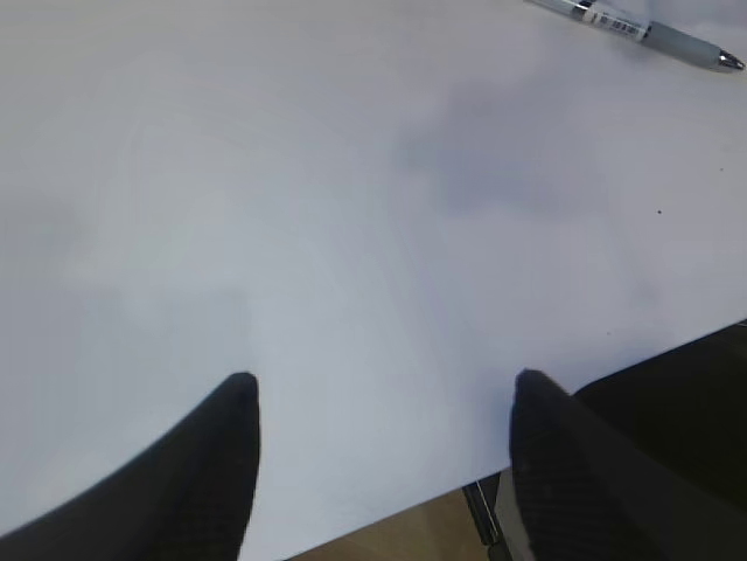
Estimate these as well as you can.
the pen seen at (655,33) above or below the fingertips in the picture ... above
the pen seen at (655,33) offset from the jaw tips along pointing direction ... 9.2 inches
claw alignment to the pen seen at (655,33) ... 5.8 inches to the right, 3.0 inches up
